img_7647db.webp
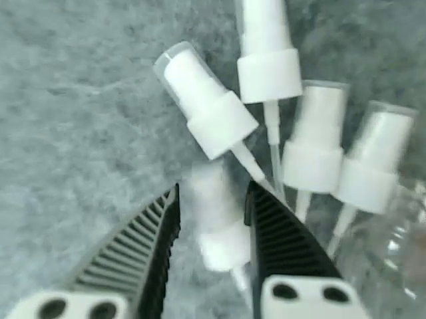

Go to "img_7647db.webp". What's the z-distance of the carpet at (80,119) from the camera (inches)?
Estimated at 5.5 inches.
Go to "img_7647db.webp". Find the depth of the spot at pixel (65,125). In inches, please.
5.5 inches.
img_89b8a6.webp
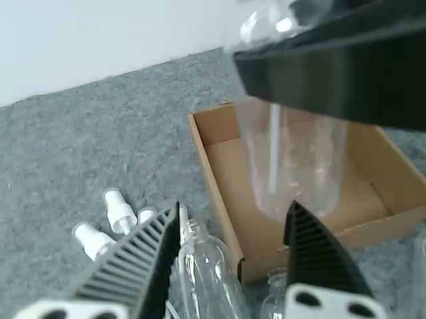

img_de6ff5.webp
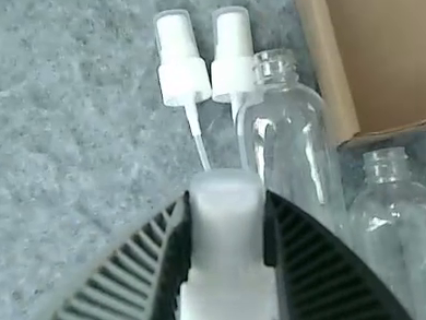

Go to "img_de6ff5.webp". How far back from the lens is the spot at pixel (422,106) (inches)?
9.1 inches from the camera.
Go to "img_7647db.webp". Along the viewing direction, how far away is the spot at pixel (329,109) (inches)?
4.6 inches.
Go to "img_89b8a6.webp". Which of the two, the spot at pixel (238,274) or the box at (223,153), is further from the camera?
The box at (223,153), by depth.
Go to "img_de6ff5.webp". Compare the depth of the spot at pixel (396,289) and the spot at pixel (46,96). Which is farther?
My answer is the spot at pixel (46,96).
